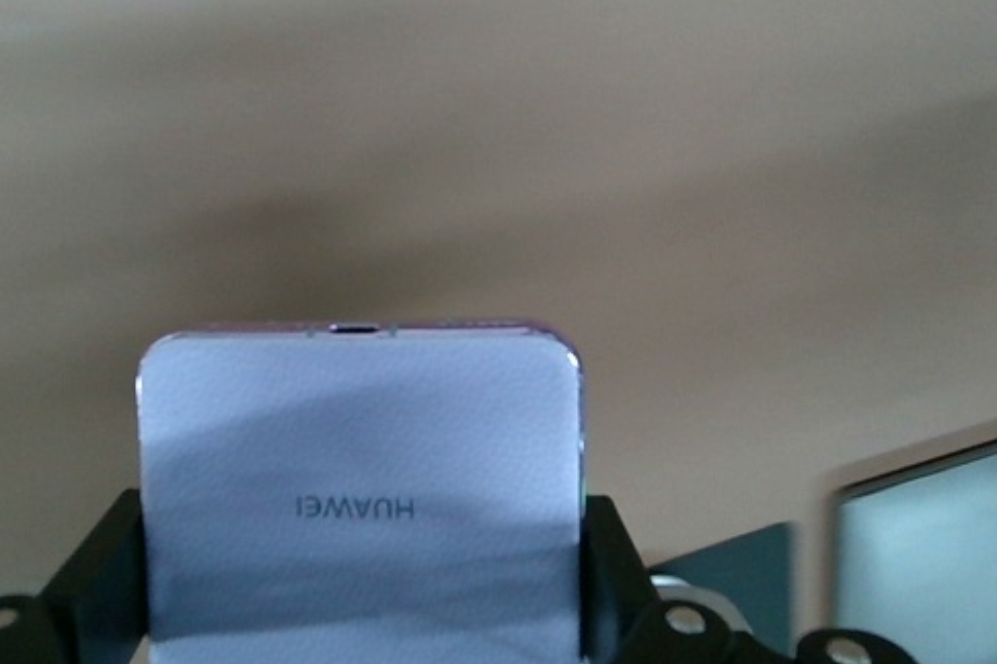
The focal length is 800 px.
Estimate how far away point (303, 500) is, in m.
0.132
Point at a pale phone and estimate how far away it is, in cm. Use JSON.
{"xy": [362, 488], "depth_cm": 13.1}
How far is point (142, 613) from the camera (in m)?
0.141
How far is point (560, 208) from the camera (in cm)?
37.9
